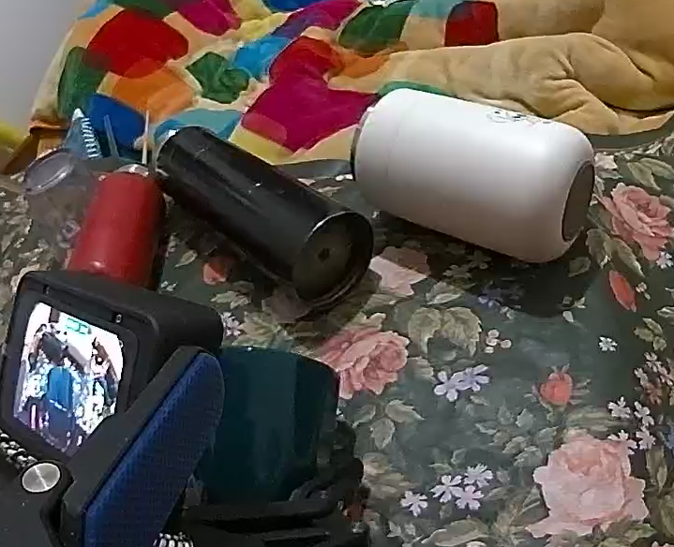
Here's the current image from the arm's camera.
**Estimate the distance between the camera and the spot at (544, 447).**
259 millimetres

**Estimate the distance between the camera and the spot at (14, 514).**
74 millimetres

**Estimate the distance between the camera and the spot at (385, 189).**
345 millimetres

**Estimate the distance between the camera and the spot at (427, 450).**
276 millimetres

